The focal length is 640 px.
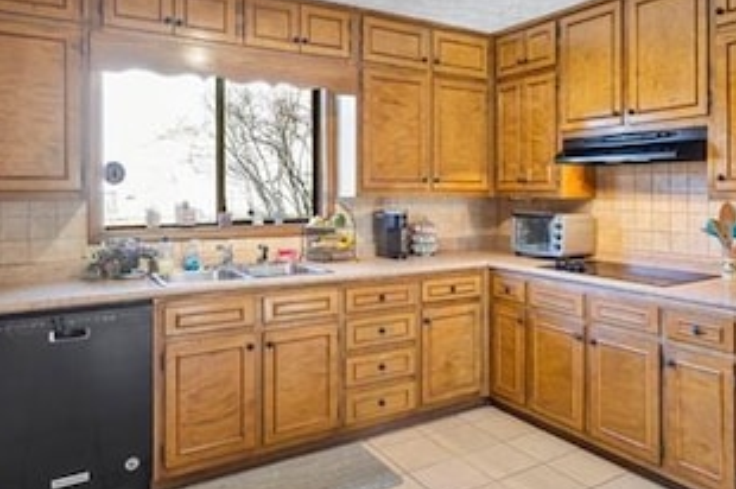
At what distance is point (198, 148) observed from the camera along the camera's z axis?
12.0ft

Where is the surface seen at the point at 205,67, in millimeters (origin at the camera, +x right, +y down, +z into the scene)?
(-799, -896, 3204)

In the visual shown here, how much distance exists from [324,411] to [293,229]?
41.7 inches

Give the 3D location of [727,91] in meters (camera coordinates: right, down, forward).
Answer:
(1.63, -0.69, 2.68)

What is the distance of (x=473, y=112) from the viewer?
4.07 metres

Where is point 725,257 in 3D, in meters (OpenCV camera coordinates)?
(1.78, 0.06, 3.03)

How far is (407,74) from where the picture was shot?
381 centimetres

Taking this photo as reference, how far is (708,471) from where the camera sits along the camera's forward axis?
8.51 feet

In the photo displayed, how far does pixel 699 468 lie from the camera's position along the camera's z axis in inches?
104

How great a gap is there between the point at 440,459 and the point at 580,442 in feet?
2.34

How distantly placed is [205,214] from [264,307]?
817 millimetres

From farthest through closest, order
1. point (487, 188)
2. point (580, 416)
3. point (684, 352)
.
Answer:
point (487, 188) → point (580, 416) → point (684, 352)

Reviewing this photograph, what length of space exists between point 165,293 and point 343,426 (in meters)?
1.16

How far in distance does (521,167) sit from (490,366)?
1.24 metres

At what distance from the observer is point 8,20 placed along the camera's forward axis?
9.11 feet

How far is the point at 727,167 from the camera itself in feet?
8.95

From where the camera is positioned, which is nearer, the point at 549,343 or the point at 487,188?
the point at 549,343

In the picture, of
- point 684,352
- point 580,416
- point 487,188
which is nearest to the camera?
point 684,352

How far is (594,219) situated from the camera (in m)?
3.78

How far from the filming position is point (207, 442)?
3.07 meters

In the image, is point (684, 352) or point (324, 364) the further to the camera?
point (324, 364)

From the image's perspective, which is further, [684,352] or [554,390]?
[554,390]

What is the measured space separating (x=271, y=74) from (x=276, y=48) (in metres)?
0.14
